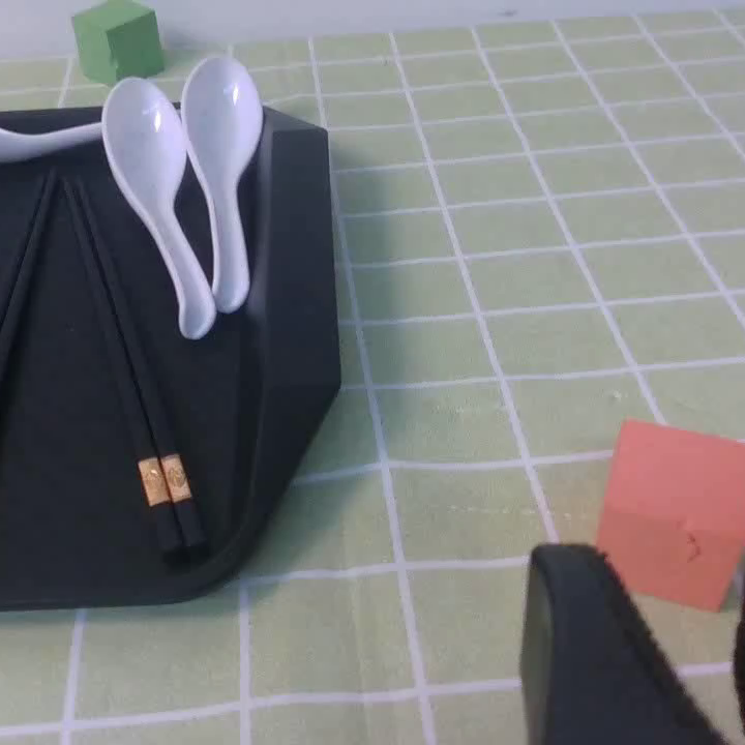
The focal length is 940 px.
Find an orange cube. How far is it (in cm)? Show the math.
Pixel: (676, 508)
Edge pixels: (658, 598), (695, 432)
Apparent size = sqrt((695 - 658)^2 + (598 - 432)^2) = 170 px
Actual size ≈ 4.8 cm
Distance from the camera = focal length * actual size / apparent size = 940 * 4.8 / 170 = 26.5 cm
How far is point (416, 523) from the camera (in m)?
0.295
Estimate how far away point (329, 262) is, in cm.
35.1
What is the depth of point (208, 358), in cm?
35.8
